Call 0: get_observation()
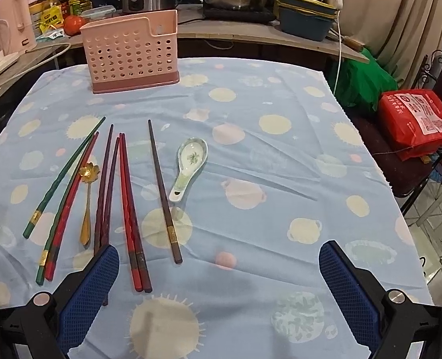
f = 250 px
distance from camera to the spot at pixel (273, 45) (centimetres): 77.6
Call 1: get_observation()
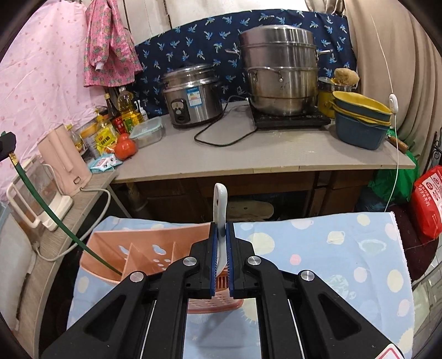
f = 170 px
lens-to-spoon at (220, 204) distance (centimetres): 11.3
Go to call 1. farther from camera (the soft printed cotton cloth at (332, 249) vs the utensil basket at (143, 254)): soft printed cotton cloth
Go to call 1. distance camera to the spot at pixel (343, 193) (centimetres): 57.9
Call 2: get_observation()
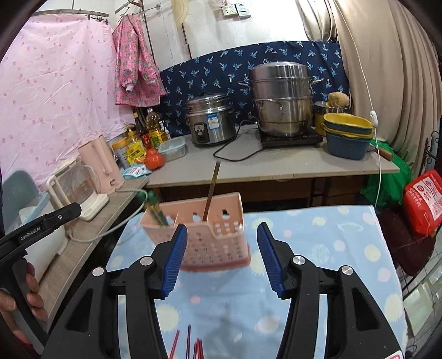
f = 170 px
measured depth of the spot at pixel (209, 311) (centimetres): 25.2
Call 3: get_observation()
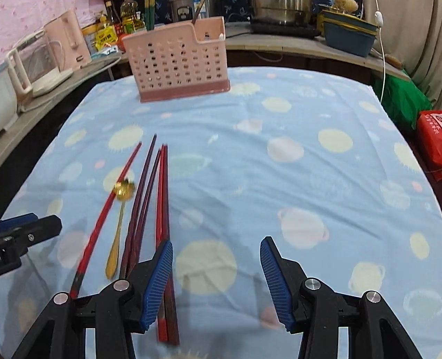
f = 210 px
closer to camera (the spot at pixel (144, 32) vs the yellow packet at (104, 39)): spot at pixel (144, 32)
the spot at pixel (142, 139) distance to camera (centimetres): 30.9
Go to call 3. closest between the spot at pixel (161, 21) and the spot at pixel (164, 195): spot at pixel (164, 195)
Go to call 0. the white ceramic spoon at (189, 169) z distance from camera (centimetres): 30.4
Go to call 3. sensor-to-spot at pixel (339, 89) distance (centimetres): 38.9
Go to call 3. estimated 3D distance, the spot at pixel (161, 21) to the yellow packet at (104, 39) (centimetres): 48.6
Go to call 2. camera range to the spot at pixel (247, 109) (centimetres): 101.5
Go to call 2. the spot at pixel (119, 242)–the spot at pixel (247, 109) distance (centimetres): 99.9
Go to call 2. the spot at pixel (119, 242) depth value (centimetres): 45.0
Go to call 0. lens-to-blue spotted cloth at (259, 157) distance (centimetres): 32.7
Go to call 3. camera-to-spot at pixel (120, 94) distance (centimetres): 45.9
